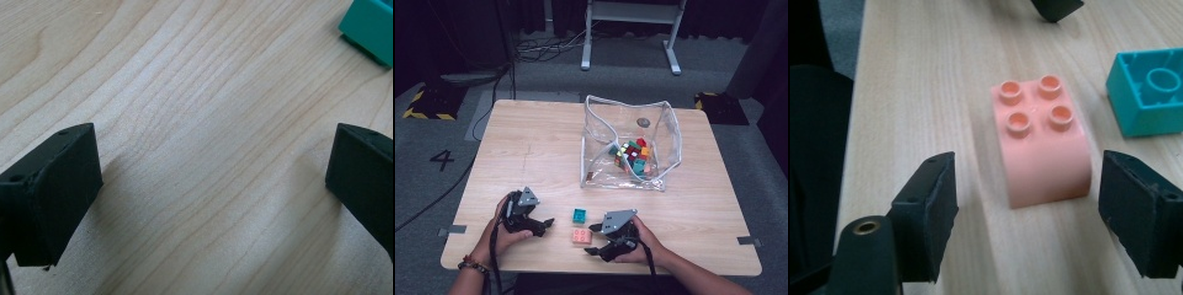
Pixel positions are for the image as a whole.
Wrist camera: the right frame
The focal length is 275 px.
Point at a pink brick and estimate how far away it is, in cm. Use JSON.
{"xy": [1041, 143], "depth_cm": 9.7}
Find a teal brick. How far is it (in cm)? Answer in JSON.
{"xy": [1162, 91], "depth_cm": 10.7}
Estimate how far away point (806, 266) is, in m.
0.130
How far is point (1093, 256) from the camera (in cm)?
9.8
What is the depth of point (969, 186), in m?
0.113
